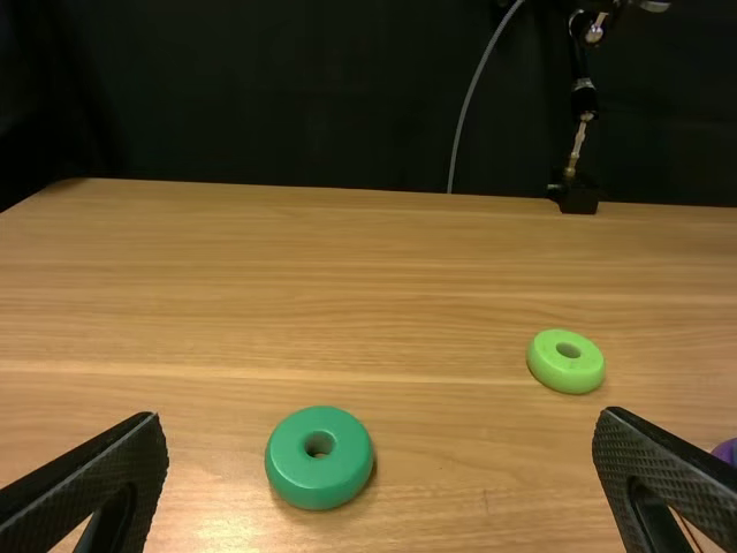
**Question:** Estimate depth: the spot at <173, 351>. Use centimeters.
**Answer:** ~32.2 centimetres

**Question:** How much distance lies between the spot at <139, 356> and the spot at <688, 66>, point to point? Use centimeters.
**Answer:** ~78.7 centimetres

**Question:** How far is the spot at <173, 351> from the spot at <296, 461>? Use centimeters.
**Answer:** ~14.5 centimetres

